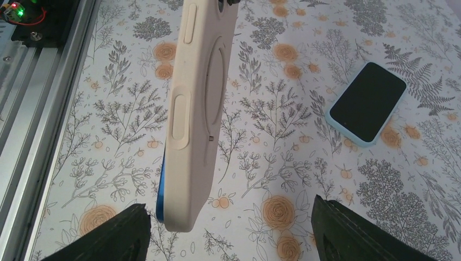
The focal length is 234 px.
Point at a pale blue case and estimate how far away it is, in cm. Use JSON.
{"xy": [368, 103], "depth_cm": 34.4}
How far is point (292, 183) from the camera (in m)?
0.294
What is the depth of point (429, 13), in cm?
47.6
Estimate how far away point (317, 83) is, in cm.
37.0
